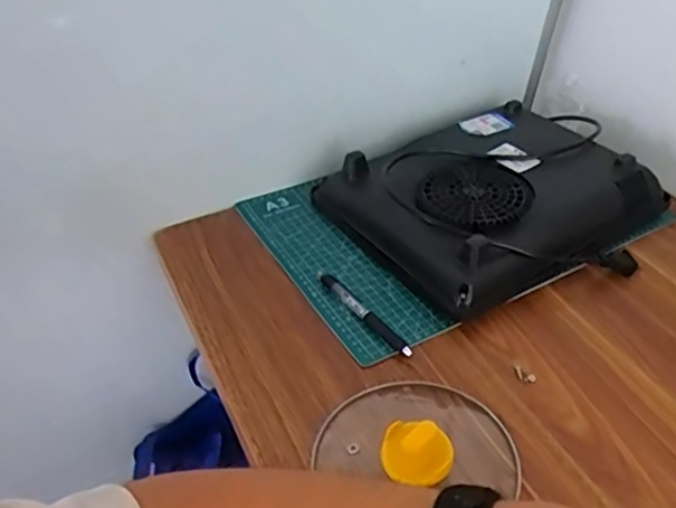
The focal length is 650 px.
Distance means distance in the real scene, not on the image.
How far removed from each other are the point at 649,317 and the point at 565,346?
0.342 feet

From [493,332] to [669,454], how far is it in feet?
0.604

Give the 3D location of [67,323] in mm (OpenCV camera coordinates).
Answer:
(-379, 98, 943)

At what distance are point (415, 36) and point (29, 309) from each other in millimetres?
631

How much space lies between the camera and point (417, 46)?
2.557 feet

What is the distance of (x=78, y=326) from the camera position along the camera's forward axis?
945 millimetres

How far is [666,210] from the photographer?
764 millimetres

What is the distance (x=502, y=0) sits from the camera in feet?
2.649

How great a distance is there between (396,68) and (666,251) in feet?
1.265

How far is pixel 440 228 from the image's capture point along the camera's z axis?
0.681 metres

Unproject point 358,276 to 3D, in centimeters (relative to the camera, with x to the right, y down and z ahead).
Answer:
(2.2, 2.5, 69.5)

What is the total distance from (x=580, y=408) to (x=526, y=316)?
0.359ft

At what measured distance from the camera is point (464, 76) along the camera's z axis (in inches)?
34.08

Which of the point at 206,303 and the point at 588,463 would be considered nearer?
the point at 588,463

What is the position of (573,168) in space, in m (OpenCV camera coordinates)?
(0.276, -0.100, 0.740)

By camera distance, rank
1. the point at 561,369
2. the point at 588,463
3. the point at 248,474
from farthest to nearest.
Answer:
1. the point at 561,369
2. the point at 588,463
3. the point at 248,474

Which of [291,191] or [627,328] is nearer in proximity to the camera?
[627,328]

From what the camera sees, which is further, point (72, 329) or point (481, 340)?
point (72, 329)

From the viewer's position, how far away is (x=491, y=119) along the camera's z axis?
0.828 meters

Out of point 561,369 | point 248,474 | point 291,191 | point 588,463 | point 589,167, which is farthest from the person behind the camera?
point 291,191

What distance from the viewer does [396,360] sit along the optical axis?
59.3 centimetres

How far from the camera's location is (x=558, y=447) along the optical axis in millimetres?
532

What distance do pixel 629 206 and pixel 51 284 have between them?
745mm
